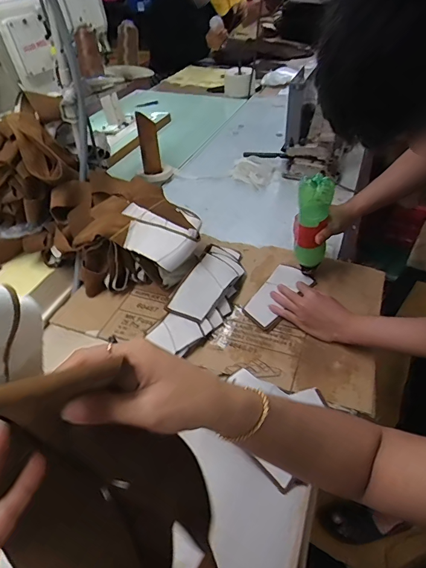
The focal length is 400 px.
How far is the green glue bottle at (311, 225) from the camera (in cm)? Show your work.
Opposite edges: (319, 173), (303, 271)
True span ~ 18.5 cm
Span in the image = sqrt((319 - 303)**2 + (271 - 173)**2) = 99 px
Distance from the camera = focal length * true span / span in the image = 400 * 18.5 / 99 = 74.7 cm
